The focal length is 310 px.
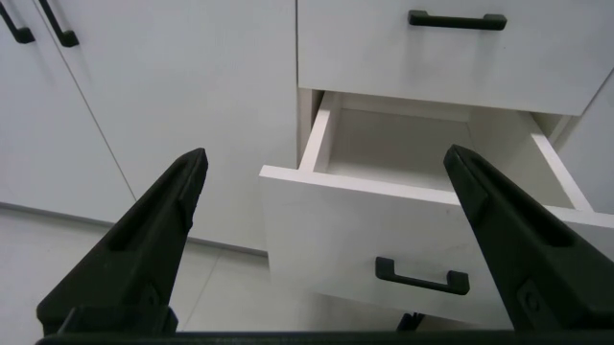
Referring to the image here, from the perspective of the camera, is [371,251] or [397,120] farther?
[397,120]

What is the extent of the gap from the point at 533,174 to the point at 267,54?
1.276 feet

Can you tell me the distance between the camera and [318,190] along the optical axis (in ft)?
0.928

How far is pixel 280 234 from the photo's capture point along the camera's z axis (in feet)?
1.121

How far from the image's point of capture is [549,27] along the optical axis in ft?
1.124

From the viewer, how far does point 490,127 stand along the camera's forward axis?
55.9 centimetres

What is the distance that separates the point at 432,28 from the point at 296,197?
0.252 m

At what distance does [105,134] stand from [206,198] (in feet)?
0.673

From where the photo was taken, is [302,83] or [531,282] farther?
[302,83]

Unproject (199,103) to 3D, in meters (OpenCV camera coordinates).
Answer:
(-0.159, -0.108, 0.471)

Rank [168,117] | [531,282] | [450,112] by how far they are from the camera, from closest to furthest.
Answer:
1. [531,282]
2. [168,117]
3. [450,112]

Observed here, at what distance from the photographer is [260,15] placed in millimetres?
380

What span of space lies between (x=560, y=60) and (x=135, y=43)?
1.757ft

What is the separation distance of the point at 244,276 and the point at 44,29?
1.959ft

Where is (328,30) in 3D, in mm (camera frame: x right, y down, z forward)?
(27, -175, 378)

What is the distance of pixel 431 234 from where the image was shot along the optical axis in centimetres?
29.6

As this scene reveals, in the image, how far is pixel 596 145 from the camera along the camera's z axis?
41.9 centimetres

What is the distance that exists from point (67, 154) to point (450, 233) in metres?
0.664

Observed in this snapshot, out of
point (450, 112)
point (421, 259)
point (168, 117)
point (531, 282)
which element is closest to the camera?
point (531, 282)

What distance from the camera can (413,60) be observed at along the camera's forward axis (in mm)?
386

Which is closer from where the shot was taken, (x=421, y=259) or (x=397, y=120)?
(x=421, y=259)

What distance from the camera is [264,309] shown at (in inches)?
28.21

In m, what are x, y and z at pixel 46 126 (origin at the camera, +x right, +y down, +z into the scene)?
(-0.462, -0.086, 0.558)
